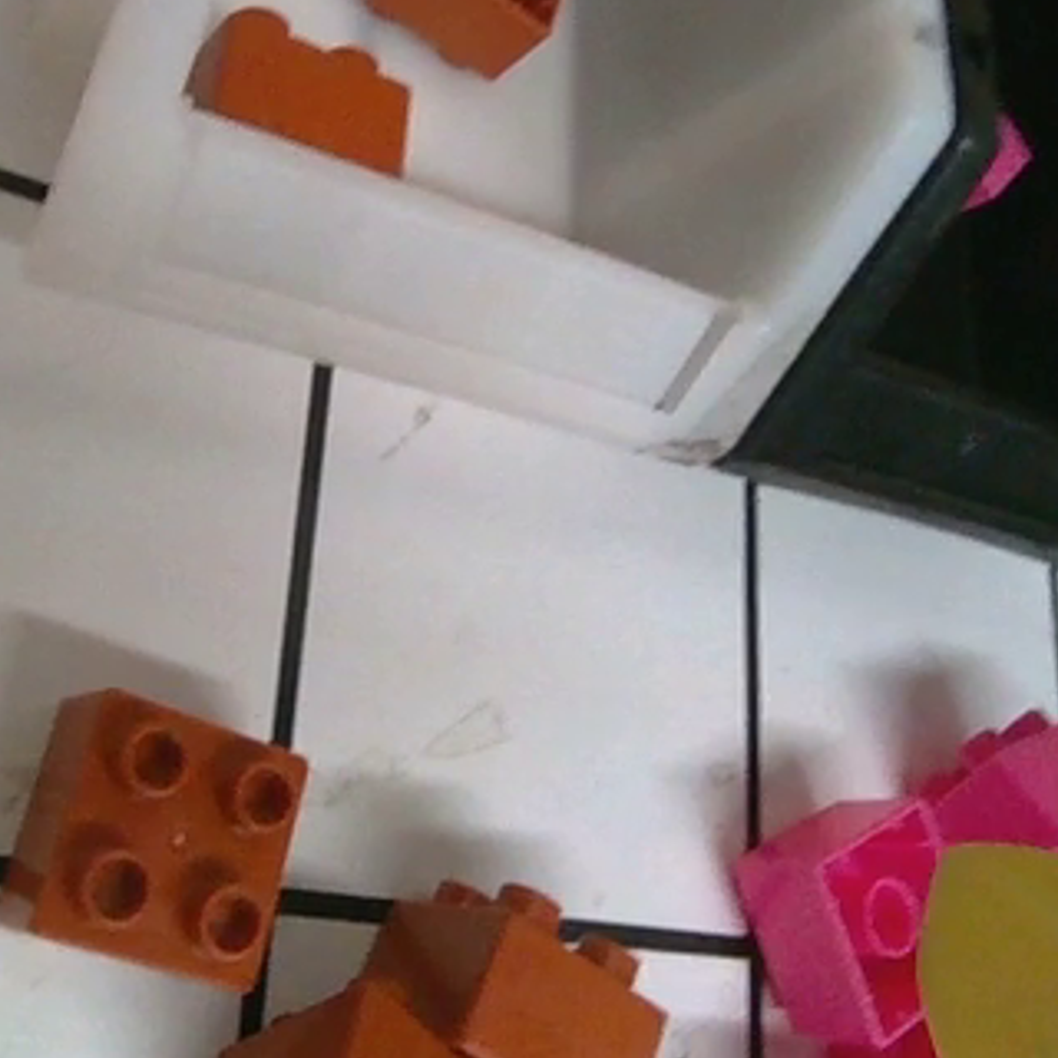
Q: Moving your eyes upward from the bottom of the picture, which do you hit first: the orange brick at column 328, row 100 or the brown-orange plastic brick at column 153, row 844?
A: The brown-orange plastic brick.
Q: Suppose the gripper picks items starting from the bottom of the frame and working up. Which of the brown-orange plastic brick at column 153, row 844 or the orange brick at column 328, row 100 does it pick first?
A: The brown-orange plastic brick.
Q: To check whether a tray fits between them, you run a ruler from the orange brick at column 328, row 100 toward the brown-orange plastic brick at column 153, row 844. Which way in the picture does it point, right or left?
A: Left.
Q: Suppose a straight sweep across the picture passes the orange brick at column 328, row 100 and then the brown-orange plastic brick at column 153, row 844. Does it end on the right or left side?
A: Left.
